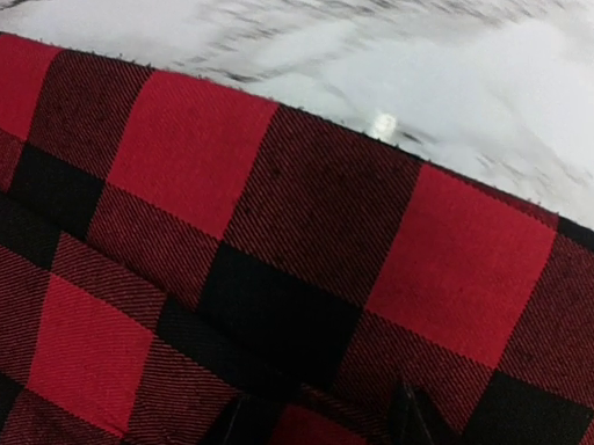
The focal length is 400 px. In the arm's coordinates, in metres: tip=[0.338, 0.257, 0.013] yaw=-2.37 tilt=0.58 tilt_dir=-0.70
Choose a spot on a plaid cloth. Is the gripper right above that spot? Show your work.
Plaid cloth: pixel (180, 243)
Spot straight below the gripper: (323, 415)
Gap right in the picture ≈ -0.035 m
Gap up in the picture ≈ 0.044 m
Picture right, in the arm's axes = (cos(yaw), sin(yaw)) = (cos(-2.37), sin(-2.37)) = (-0.717, -0.697)
Picture up, in the arm's axes = (-sin(yaw), cos(yaw)) = (0.697, -0.717)
Move = gap right * picture right + gap up * picture up = -0.035 * (-0.717, -0.697) + 0.044 * (0.697, -0.717) = (0.056, -0.007) m
New position = tip + move = (0.338, 0.257) + (0.056, -0.007) = (0.394, 0.250) m
Length of the move = sqrt(0.056^2 + (-0.007)^2) = 0.056 m
Lined up (within 0.02 m)? 0.056 >= 0.02, so no
